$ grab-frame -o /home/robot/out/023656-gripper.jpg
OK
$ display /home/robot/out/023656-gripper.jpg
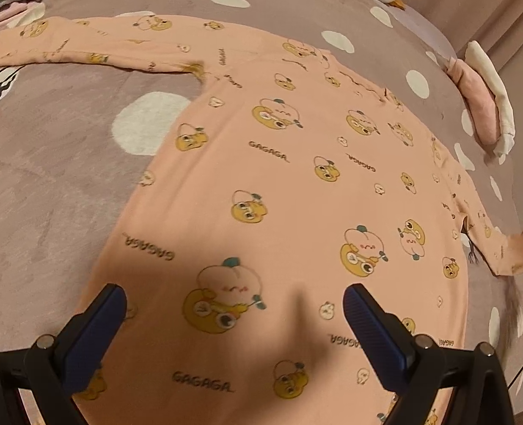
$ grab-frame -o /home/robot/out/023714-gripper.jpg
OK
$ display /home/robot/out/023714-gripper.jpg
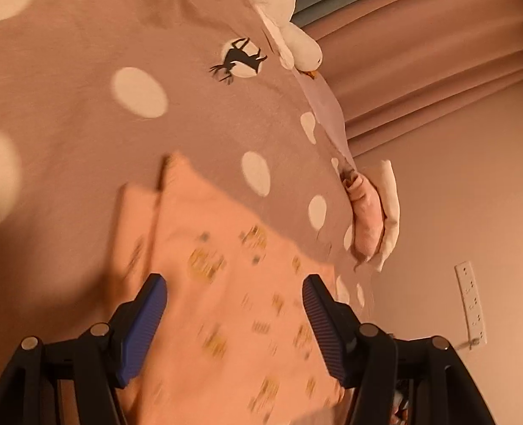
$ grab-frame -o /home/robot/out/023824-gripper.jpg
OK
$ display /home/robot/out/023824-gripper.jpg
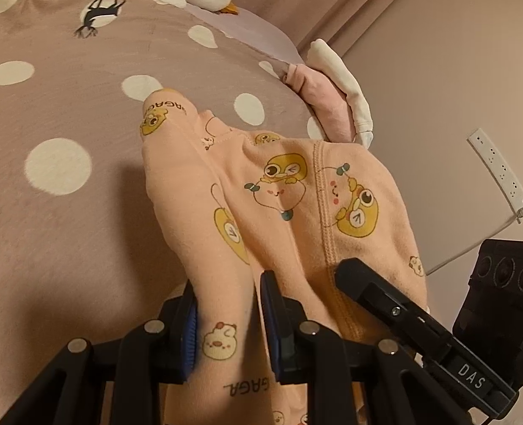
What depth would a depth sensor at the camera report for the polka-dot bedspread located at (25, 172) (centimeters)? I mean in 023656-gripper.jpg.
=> roughly 11.9 cm
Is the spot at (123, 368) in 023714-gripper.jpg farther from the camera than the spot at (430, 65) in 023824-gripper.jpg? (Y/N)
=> N
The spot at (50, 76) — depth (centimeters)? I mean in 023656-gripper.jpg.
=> roughly 15.4 cm
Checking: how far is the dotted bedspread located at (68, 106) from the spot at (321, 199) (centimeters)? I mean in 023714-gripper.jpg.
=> roughly 46.8 cm
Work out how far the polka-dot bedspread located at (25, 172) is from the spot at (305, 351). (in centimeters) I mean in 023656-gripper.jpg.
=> roughly 21.6 cm
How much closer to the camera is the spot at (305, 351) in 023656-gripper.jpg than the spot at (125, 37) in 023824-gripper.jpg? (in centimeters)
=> 14.5 cm
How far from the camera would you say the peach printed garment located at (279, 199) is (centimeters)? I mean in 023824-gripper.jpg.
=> roughly 16.2 cm
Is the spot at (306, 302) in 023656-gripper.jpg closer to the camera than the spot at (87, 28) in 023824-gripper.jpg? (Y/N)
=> Y
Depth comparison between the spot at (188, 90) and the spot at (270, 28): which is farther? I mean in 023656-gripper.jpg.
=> the spot at (270, 28)
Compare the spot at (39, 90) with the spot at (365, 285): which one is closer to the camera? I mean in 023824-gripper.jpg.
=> the spot at (365, 285)
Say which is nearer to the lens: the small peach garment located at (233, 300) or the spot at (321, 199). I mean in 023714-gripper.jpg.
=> the small peach garment located at (233, 300)
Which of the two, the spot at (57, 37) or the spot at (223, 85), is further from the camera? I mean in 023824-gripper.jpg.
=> the spot at (223, 85)
